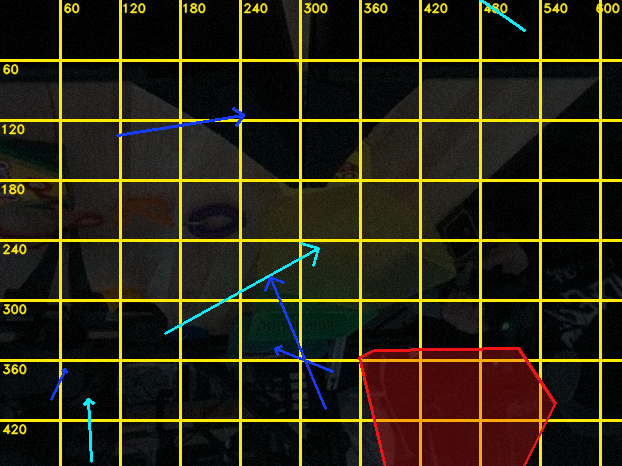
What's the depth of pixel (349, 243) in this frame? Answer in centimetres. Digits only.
49

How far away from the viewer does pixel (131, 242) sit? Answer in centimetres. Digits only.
43

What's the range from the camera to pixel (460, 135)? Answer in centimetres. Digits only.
34

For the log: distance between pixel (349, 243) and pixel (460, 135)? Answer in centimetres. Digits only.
19

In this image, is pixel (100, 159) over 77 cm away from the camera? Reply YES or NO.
NO

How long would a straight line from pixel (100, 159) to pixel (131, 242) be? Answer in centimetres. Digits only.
13

